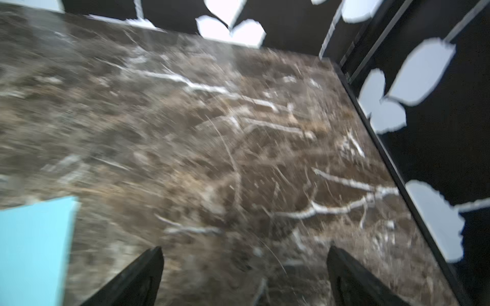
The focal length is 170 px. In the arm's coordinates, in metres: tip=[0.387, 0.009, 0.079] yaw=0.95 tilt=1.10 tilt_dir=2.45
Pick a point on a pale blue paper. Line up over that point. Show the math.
Pale blue paper: at (43, 262)
Going straight down, the gripper lands at: (232, 268)
Error right in the image ≈ -0.145 m
Error up in the image ≈ 0.001 m
Image right, in the arm's axes = (cos(yaw), sin(yaw)) = (cos(0.95), sin(0.95)) = (0.582, 0.813)
Image up, in the arm's axes = (-sin(yaw), cos(yaw)) = (-0.813, 0.582)
Move = error right × image right + error up × image up = -0.145 × (0.582, 0.813) + 0.001 × (-0.813, 0.582) = (-0.085, -0.117) m
Target = tip + move = (0.387, 0.009) + (-0.085, -0.117) = (0.302, -0.108) m
Length of the move = √((-0.085)² + (-0.117)²) = 0.145 m
Lined up to begin with (within 0.02 m)? 0.145 ≥ 0.02, so no
